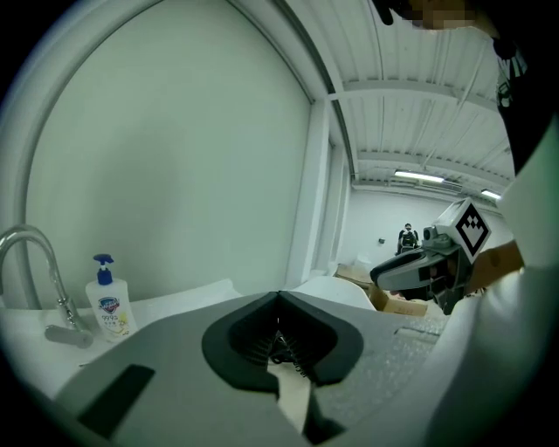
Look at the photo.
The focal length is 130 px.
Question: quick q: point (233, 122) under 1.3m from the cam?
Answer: Yes

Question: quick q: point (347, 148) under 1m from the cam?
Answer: No

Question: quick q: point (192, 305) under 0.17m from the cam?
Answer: No

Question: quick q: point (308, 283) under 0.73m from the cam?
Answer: No

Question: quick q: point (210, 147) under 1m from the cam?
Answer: Yes

